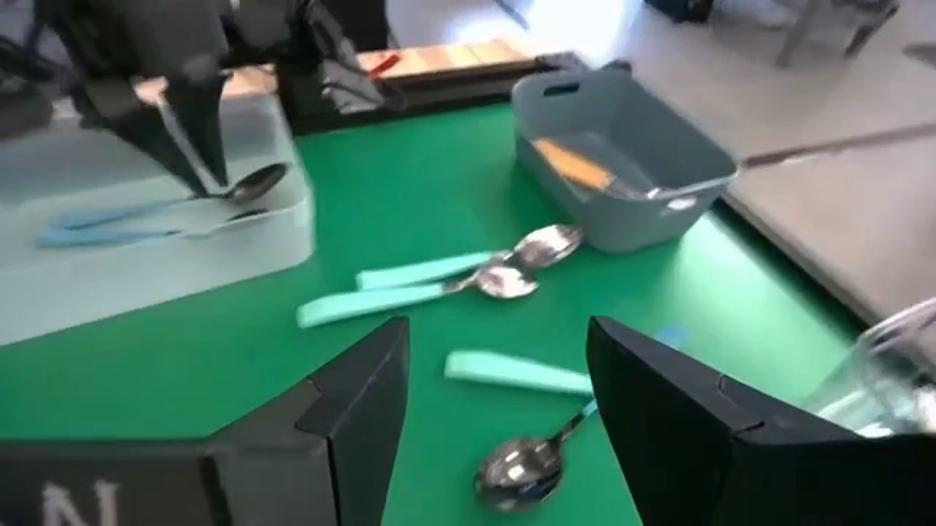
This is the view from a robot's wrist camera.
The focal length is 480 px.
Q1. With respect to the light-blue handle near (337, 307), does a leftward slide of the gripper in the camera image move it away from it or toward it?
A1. Toward it

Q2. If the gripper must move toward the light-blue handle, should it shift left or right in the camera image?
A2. Left

